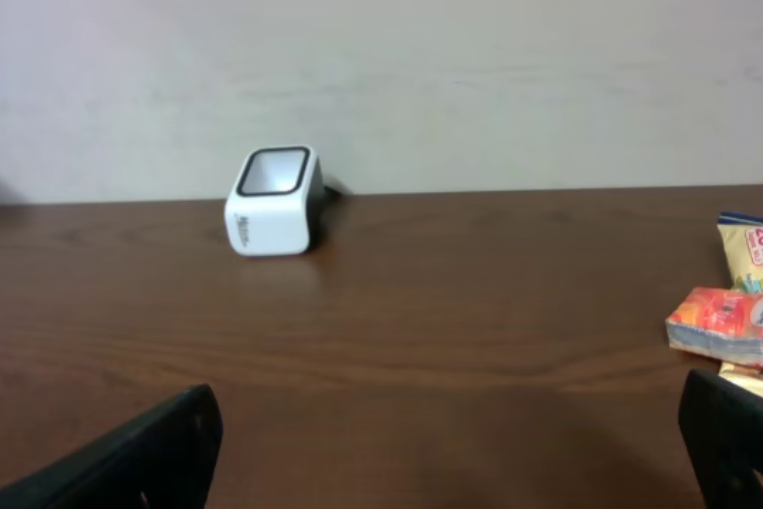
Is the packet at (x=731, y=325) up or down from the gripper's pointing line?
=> down
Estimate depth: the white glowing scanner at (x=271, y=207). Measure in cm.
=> 45.5 cm
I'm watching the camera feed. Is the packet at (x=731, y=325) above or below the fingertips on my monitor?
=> above
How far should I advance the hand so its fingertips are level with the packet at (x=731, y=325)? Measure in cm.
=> 19.3 cm
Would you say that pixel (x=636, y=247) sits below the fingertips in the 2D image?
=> no
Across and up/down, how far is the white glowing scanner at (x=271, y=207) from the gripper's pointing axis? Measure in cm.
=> 16.9 cm to the left, 7.6 cm down
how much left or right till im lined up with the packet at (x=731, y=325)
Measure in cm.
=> 19.9 cm to the right
